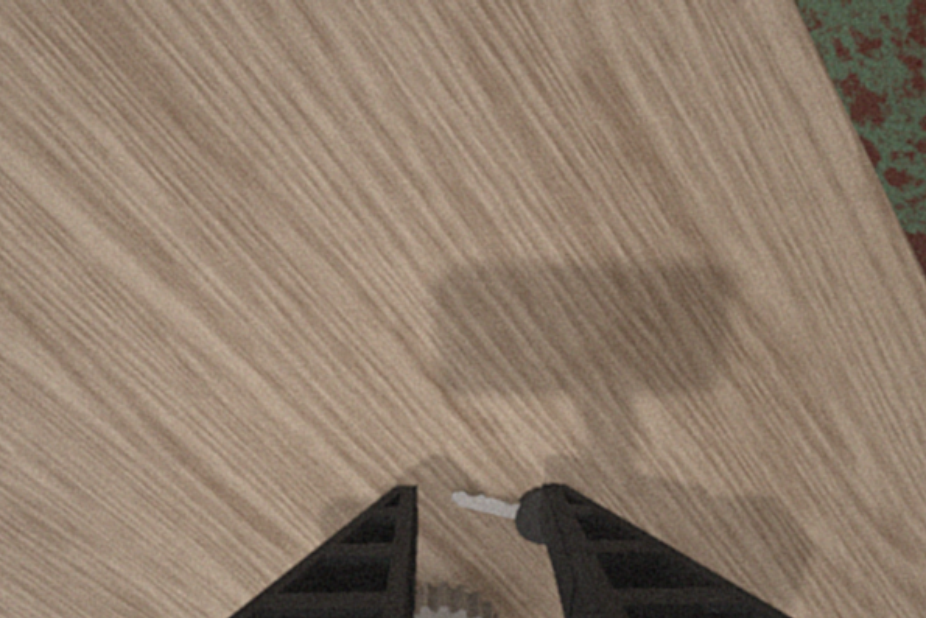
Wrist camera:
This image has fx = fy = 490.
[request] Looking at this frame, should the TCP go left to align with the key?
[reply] No.
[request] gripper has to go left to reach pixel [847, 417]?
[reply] No.
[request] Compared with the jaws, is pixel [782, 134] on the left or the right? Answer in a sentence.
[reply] Pretty sure it's right.
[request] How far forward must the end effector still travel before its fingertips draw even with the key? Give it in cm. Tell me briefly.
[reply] About 2.8cm along the axis.
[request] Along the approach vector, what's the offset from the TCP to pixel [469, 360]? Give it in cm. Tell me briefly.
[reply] Something like 3.3cm.
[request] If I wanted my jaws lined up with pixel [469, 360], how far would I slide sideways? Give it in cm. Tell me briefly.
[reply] 0.1cm to the left, roughly.
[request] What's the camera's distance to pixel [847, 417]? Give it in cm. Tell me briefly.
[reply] Looks like 14.4cm.
